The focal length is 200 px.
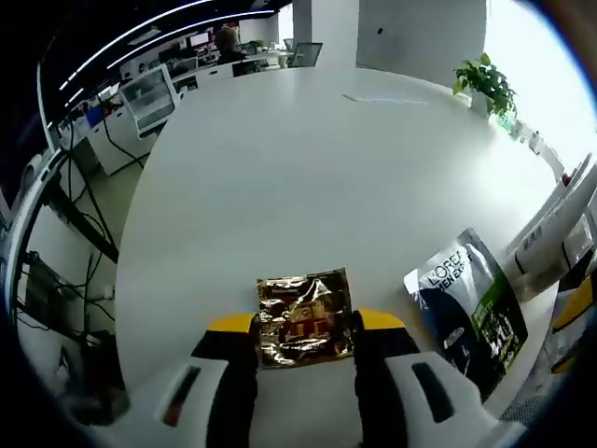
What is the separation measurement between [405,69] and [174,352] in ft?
11.22

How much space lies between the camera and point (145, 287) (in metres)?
0.13

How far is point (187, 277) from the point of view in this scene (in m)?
0.14

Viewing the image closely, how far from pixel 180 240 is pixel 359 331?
0.17 metres

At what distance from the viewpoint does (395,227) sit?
0.17 metres

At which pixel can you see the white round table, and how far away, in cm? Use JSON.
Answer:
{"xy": [308, 177], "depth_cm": 20.7}

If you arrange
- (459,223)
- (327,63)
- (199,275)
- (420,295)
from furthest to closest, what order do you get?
(327,63) > (459,223) > (199,275) > (420,295)

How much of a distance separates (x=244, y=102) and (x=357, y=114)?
264 mm

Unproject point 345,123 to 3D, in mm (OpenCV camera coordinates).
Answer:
(73, -167, 293)

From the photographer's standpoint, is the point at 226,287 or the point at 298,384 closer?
the point at 298,384

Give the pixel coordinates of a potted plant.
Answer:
[486,84]

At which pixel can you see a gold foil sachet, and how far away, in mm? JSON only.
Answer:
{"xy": [304, 318], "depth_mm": 121}

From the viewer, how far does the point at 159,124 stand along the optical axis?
45.82 inches

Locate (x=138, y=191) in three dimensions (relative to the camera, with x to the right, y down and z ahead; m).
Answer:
(-0.242, -0.048, 0.215)

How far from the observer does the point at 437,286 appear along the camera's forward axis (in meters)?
0.12

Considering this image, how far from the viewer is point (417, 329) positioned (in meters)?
0.11

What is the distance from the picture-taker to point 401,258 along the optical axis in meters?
0.15

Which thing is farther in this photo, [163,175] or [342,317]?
[163,175]

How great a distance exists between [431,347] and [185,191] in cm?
28.7

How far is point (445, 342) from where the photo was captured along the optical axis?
96 mm
